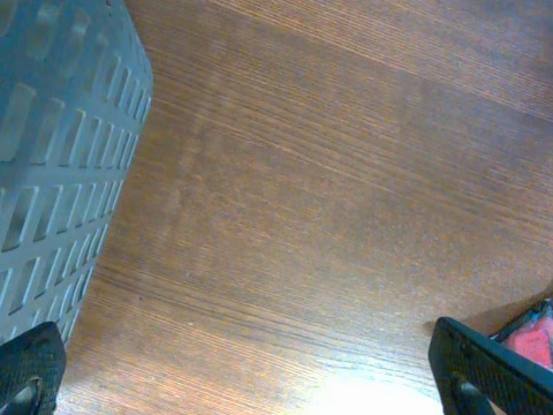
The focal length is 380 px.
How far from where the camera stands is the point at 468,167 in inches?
13.60

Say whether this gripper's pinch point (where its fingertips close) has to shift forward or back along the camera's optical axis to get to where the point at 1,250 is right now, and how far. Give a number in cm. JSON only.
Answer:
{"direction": "forward", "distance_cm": 4.4}

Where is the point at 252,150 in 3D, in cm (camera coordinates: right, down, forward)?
(-2.2, -5.1, 33.4)

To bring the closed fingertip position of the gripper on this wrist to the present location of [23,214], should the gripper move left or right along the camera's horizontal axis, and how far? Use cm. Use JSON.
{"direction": "left", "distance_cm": 9.8}

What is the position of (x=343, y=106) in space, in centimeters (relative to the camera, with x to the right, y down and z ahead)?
(5.9, -8.9, 33.6)

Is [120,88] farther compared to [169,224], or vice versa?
[169,224]

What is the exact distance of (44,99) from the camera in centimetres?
13.6

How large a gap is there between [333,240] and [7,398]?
0.29 meters

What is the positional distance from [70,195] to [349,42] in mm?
263

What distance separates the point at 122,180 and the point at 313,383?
25.5 centimetres

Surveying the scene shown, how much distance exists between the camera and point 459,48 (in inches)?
13.35

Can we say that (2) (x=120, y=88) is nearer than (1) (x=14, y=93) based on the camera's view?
No

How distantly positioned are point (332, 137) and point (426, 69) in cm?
10.2

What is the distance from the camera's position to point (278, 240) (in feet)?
1.12

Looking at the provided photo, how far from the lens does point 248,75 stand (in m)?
0.33

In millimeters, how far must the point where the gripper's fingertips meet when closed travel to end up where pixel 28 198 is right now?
116

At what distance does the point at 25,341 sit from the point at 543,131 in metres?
0.41

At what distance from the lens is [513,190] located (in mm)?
349

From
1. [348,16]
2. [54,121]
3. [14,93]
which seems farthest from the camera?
[348,16]

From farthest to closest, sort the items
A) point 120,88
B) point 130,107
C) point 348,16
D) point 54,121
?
1. point 348,16
2. point 130,107
3. point 120,88
4. point 54,121

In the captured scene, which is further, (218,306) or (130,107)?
(218,306)

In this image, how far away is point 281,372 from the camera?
13.67 inches

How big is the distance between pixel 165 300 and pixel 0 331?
181mm

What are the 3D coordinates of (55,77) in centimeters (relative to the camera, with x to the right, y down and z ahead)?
(-8.6, -5.1, 14.0)

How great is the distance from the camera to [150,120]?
0.33 meters

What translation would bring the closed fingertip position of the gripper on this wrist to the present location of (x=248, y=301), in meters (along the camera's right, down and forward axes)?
(-0.019, 0.052, 0.247)

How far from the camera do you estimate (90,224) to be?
0.26 m
